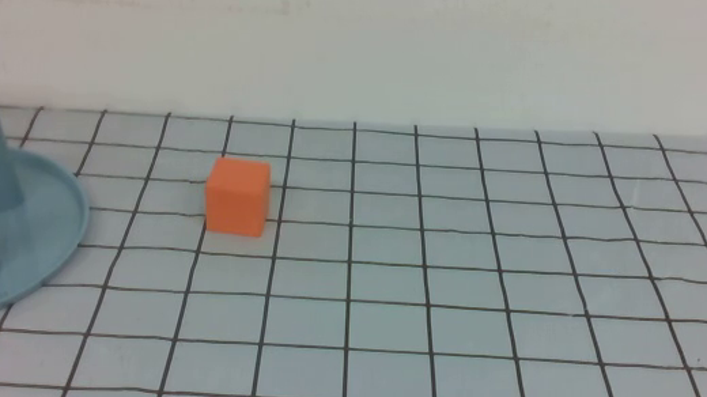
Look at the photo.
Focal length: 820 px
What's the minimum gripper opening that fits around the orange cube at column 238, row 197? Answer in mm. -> about 41 millimetres
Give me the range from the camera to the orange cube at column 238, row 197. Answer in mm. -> about 533 millimetres
